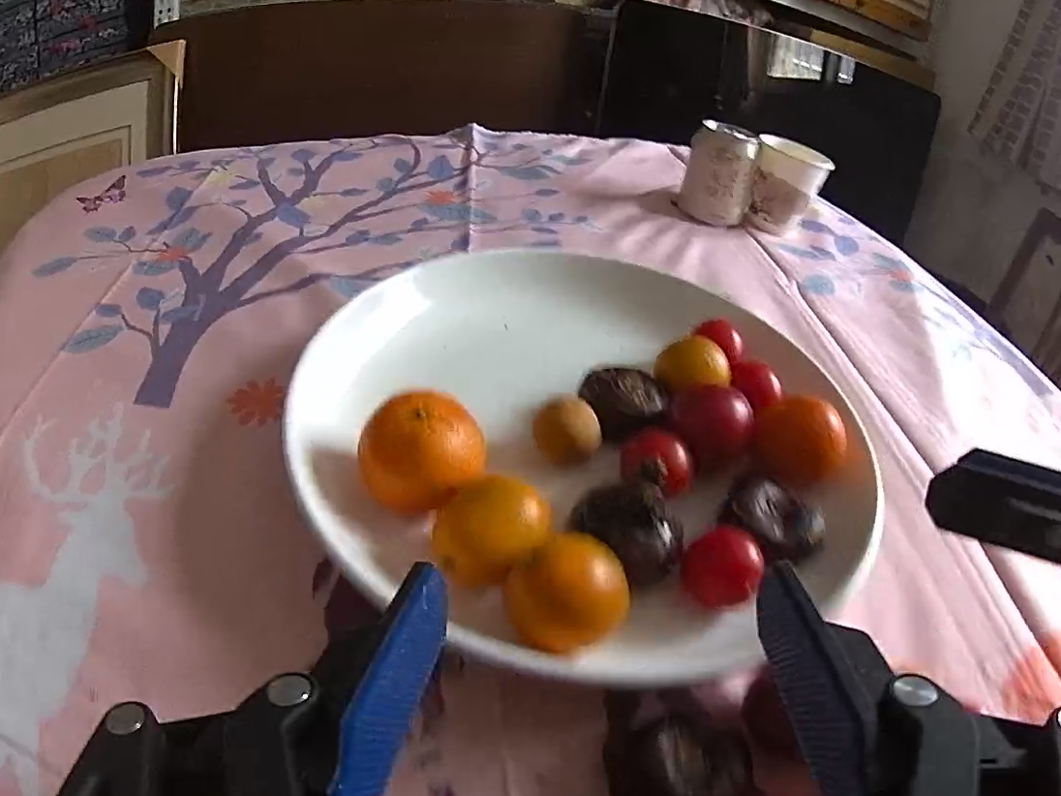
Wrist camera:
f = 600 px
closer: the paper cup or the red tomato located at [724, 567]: the red tomato
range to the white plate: 31.5 cm
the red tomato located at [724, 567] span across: 2.9 cm
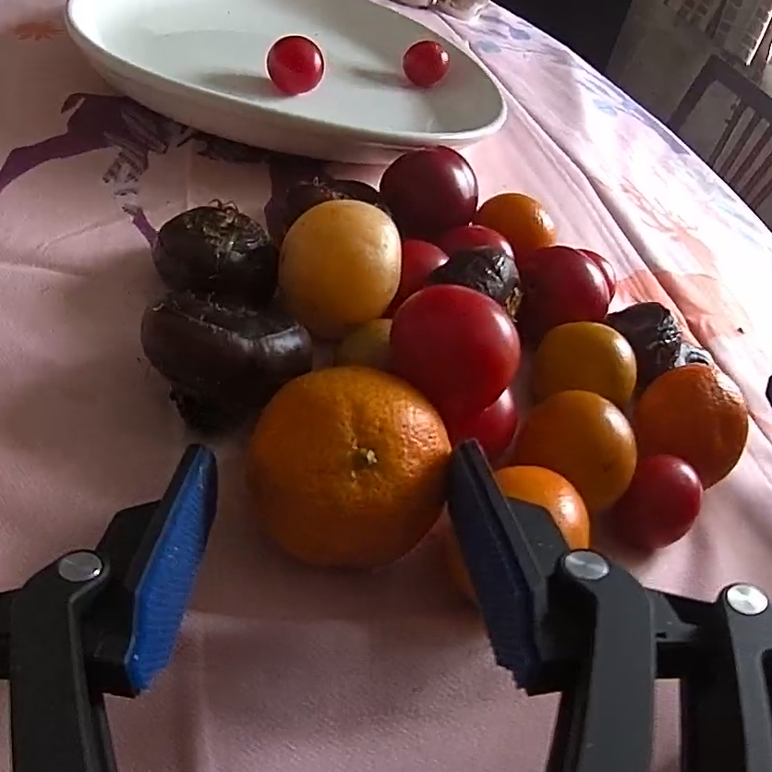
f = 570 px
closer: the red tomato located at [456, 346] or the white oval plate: the red tomato
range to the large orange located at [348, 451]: 11.0 cm
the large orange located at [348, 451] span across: 4.1 cm
